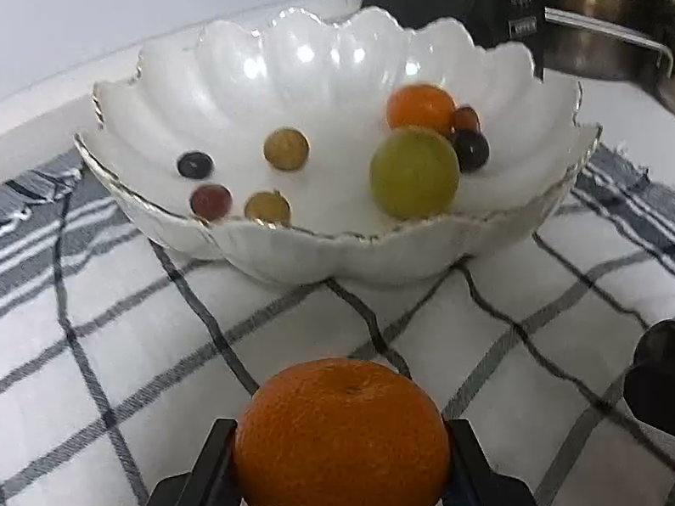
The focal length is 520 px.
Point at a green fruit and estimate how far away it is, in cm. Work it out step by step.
Pixel: (414, 167)
Endpoints: (370, 173), (459, 173)
Apparent size = 459 - 370 = 89 px
True size ≈ 4.6 cm
Depth = focal length · true size / apparent size = 520 · 4.6 / 89 = 26.9 cm
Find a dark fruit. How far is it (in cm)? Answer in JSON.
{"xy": [471, 148], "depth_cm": 30.0}
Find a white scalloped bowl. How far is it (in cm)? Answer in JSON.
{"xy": [311, 75], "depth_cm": 36.9}
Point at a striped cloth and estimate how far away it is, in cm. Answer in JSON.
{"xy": [8, 379], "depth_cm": 21.3}
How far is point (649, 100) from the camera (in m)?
0.442
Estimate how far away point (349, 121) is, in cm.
35.4
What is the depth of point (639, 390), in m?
0.128
